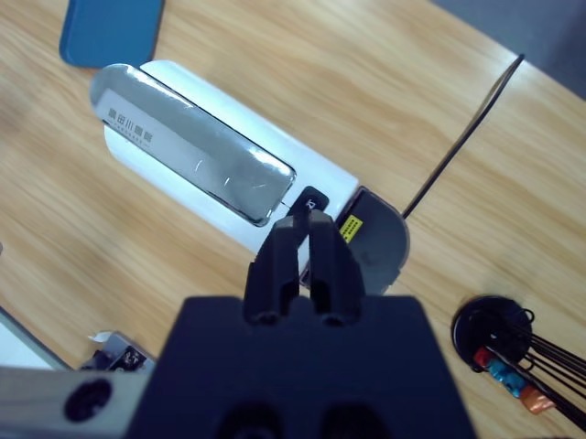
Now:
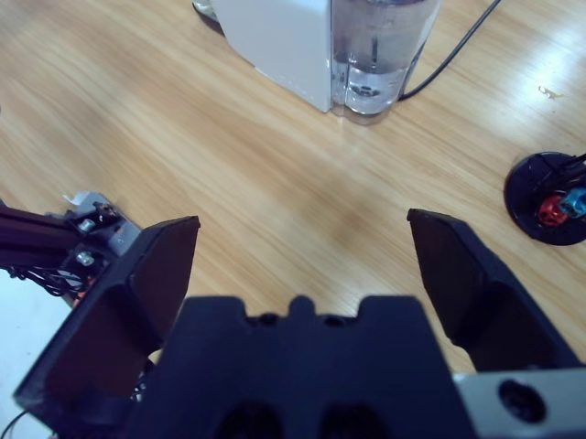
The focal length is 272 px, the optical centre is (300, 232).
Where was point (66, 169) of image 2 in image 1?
[83, 309]
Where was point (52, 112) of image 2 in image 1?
[55, 253]
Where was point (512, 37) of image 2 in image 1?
[471, 180]
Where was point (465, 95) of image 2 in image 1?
[423, 242]
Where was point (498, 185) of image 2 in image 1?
[446, 322]
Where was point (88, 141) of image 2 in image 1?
[96, 283]
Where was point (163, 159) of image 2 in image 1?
[167, 301]
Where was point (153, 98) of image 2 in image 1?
[148, 242]
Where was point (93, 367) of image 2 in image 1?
on the gripper
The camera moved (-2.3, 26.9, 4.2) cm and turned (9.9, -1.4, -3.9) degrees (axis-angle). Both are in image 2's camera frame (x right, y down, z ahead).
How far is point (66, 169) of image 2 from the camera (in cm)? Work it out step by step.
Match in image 1: (83, 309)
Lens distortion: small
Corrected for the turn = (83, 309) rotated by (-9.9, 1.4, 3.9) degrees = (74, 345)
Shift in y = 345 - 169 = 176 px
Pixels from centre = 345 - 232 = 113 px
Depth = (focal length * move down - pixels from centre * move ahead) / shift = (272 * 26.9 - 113 * 4.2) / 176 = (7316.8 - 474.6) / 176 = 6842.2 / 176 = 38.9 cm
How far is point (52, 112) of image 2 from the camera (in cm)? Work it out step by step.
Match in image 1: (55, 253)
Lens distortion: too large to triangulate
Depth by eye ~ 40.5 cm
